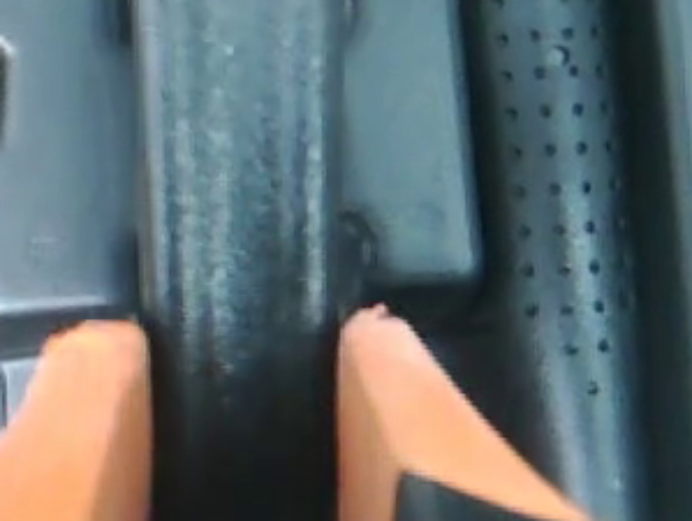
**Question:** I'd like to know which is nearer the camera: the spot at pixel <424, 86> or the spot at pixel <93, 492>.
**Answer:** The spot at pixel <93, 492> is nearer the lens.

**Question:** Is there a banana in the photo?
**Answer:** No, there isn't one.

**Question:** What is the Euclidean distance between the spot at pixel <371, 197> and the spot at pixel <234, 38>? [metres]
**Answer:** The distance is about 0.055 meters.

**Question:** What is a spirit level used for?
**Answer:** A spirit level is used to check whether a surface is perfectly horizontal or vertical.

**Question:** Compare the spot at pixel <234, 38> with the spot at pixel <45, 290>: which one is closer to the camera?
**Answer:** The nearer one is the spot at pixel <234, 38>.

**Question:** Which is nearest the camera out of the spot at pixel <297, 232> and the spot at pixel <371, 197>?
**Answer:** Pretty sure it's the spot at pixel <297, 232>.

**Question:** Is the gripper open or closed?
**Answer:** The gripper is open, with a gap between its two fingers.

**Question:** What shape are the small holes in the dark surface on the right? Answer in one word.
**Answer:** Round

